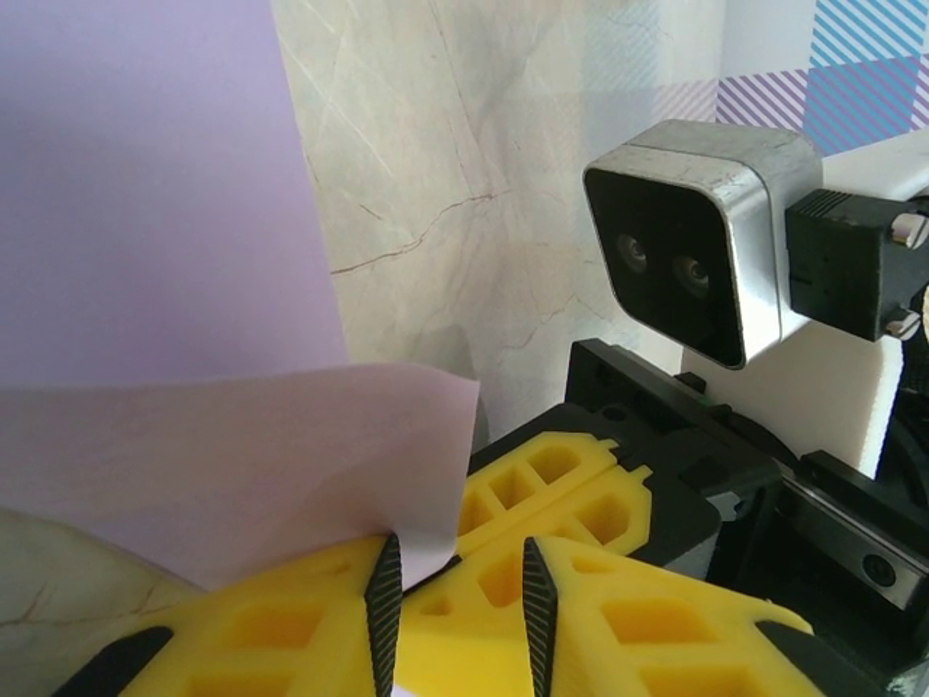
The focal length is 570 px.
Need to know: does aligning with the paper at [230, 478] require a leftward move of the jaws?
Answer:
yes
